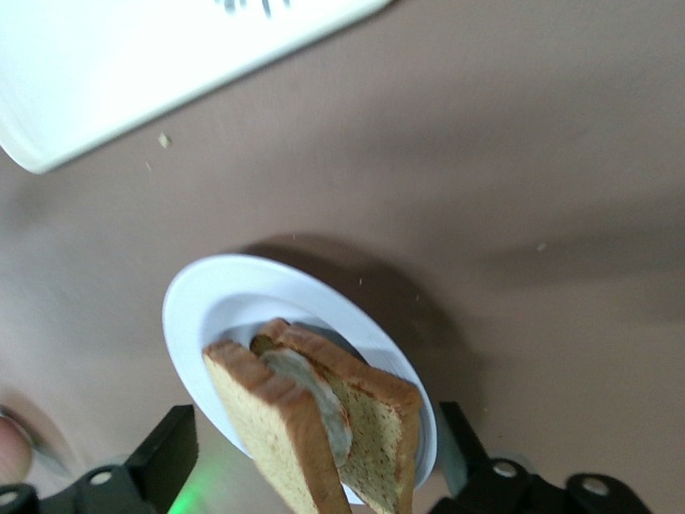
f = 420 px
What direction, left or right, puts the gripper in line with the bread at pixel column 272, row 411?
The bread at pixel column 272, row 411? left.
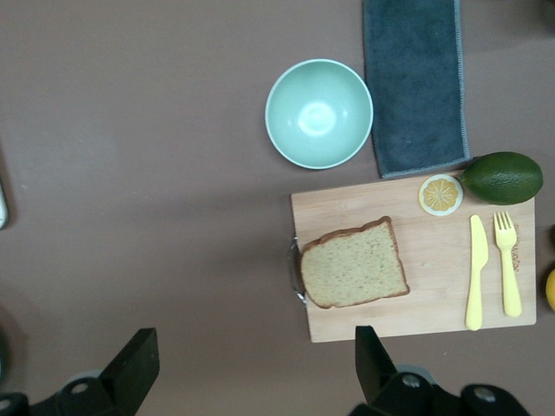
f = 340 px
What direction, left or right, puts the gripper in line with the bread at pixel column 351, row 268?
The bread at pixel column 351, row 268? right.
